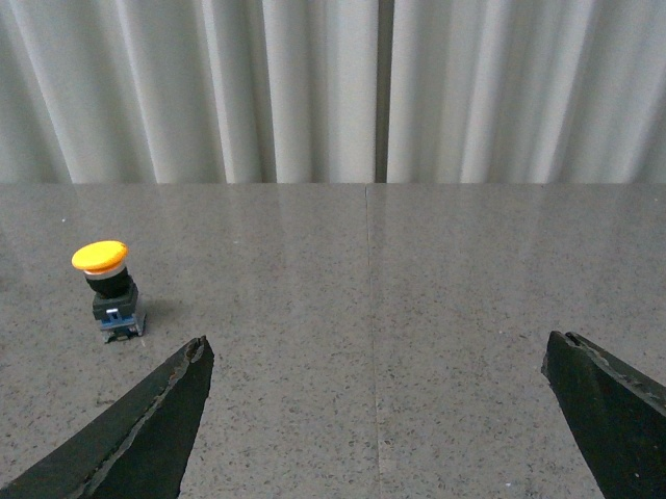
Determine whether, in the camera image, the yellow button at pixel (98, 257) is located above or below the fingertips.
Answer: The yellow button at pixel (98, 257) appears above the fingertips in the camera image.
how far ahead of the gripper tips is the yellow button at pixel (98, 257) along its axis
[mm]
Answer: Roughly 192 mm.
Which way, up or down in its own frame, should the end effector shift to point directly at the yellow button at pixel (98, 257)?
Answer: Move the gripper down.
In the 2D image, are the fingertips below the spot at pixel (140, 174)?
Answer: Yes.
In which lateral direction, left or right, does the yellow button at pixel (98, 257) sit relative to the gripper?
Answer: Left, no doubt.
